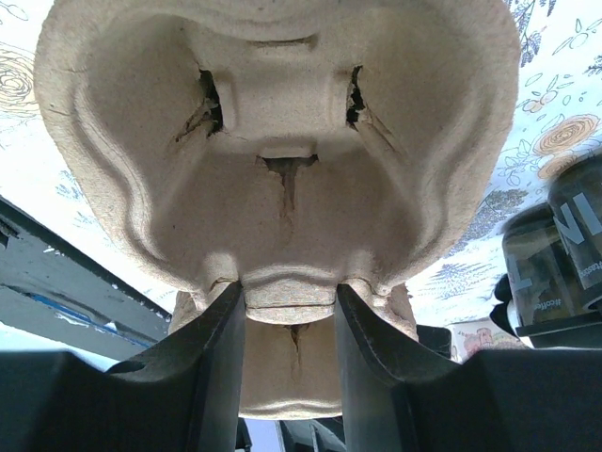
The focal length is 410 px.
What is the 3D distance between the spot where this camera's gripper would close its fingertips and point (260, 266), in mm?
21

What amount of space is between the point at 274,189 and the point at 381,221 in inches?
1.51

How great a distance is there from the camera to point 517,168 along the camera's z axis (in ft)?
0.939

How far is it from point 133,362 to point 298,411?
0.337 feet

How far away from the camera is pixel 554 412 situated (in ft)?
0.101

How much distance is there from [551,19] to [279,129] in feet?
0.452

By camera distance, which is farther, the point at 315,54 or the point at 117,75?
the point at 315,54

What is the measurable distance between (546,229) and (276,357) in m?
0.297

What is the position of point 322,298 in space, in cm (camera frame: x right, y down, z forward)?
(0.7, 2.5, 14.0)

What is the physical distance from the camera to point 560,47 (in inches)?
7.63

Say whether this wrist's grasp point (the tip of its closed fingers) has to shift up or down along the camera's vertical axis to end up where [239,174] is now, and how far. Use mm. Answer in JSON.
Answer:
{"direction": "up", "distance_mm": 38}

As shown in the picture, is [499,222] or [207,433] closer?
[207,433]

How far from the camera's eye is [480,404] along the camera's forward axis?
0.123 ft

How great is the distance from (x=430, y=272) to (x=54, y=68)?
1.428 feet

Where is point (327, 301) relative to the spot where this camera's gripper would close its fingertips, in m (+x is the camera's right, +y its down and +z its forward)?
(0.012, 0.006, -0.007)

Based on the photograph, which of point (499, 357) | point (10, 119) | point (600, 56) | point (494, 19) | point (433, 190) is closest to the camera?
point (499, 357)

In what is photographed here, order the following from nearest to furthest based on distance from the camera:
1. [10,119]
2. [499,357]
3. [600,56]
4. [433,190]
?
[499,357]
[433,190]
[10,119]
[600,56]

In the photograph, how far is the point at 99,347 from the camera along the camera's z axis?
474 mm

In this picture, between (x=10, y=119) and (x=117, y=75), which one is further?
(x=10, y=119)

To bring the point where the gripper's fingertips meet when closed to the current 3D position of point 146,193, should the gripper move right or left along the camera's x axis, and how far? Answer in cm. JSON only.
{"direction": "left", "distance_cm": 3.7}

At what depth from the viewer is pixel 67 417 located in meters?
0.035

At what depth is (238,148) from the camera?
141 millimetres

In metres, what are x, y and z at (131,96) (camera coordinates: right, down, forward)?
(-0.040, -0.030, 0.095)

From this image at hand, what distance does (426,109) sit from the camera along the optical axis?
95 mm

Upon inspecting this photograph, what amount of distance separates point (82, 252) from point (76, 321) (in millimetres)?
139

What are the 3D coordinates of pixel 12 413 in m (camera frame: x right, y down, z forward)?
(-0.022, 0.014, 0.030)

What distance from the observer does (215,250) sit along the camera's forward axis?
0.132 m
